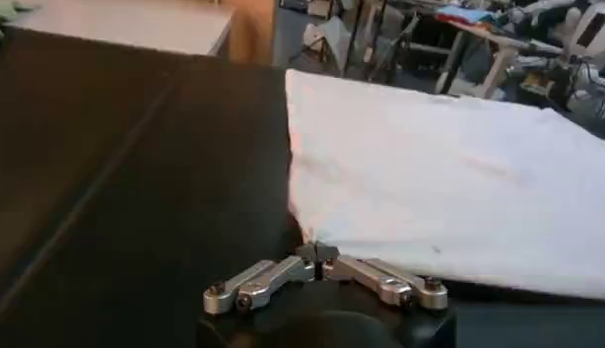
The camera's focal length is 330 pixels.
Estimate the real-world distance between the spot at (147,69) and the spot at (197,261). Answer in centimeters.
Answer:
40.6 cm
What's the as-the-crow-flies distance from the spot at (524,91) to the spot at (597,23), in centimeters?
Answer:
145.5 cm
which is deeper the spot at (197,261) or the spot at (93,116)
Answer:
the spot at (93,116)
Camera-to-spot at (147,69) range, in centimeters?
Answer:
52.2 cm
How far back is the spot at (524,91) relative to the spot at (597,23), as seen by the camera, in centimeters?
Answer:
135.1 cm
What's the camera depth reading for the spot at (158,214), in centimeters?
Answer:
27.2 cm
